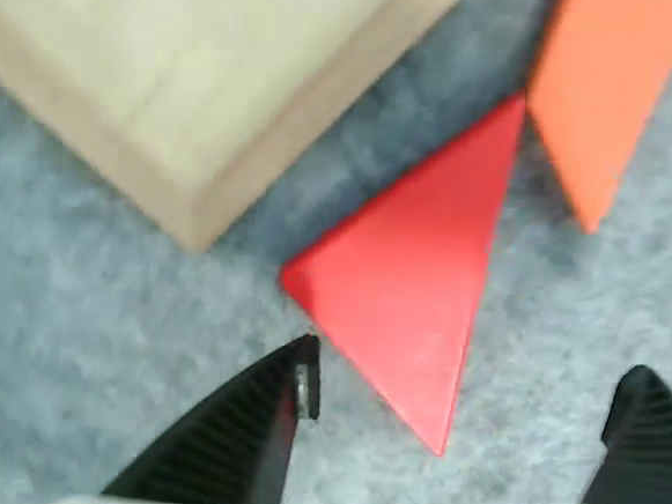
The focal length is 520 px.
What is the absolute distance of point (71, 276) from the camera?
0.14 metres

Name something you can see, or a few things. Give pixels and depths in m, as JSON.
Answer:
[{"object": "grey worktop", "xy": [98, 311], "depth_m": 0.139}, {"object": "red triangle", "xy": [415, 294], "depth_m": 0.123}, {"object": "tray", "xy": [307, 127], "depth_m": 0.113}, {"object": "orange parallelogram", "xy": [612, 80], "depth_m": 0.108}]

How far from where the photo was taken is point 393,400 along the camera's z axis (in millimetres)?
134

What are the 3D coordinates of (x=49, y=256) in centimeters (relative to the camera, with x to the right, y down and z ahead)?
(-7.2, 0.1, 13.4)

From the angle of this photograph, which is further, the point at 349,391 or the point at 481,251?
the point at 349,391

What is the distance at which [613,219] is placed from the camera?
0.413 ft

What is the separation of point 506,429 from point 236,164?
0.344 ft

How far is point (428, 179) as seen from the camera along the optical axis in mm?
114

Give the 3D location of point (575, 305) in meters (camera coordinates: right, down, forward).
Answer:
(0.062, 0.014, 0.134)

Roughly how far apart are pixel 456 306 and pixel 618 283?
1.73 inches

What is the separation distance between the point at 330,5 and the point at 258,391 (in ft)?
0.26

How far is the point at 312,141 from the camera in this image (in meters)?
0.11

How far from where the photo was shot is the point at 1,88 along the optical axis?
0.12m

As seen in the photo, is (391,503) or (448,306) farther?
(391,503)

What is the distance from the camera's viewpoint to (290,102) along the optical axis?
112 millimetres

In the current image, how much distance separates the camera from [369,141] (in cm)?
12.1

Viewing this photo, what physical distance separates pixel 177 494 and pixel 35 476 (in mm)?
108
